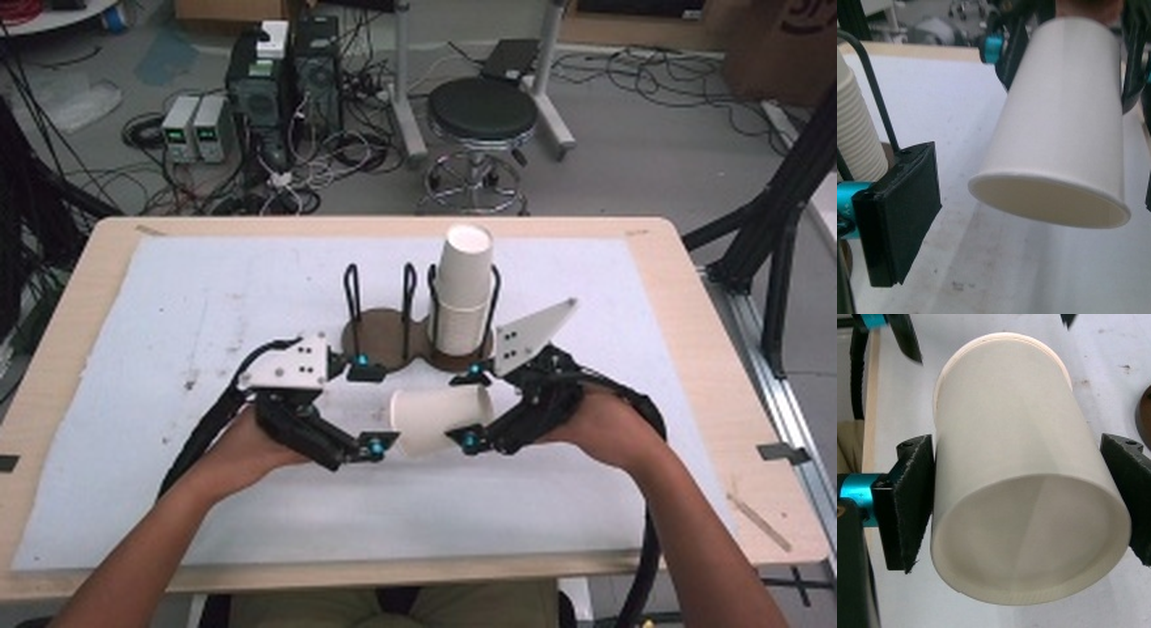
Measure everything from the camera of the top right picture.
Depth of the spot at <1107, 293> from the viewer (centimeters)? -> 19.0 cm
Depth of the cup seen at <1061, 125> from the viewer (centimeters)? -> 10.7 cm
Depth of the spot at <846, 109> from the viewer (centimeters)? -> 21.4 cm
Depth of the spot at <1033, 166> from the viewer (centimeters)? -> 9.8 cm
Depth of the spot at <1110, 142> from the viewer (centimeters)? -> 11.0 cm
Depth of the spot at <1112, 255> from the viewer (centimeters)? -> 21.1 cm
